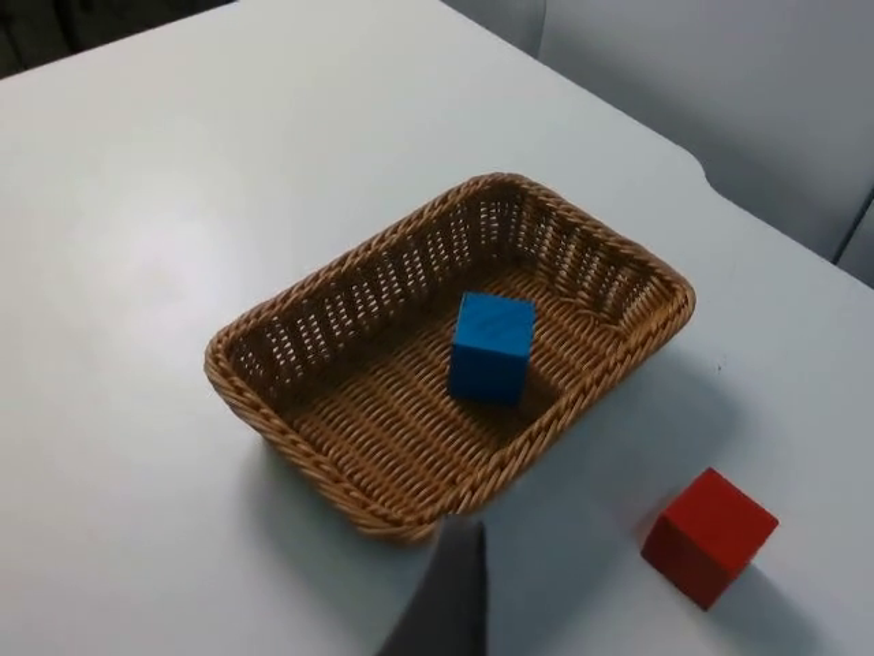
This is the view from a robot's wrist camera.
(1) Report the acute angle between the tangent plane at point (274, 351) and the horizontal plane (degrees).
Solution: 73
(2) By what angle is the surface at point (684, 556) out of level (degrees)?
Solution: 90
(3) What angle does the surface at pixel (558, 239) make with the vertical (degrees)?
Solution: 11
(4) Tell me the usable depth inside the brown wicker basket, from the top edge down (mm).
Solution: 61
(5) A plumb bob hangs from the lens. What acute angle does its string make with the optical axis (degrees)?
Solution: 42
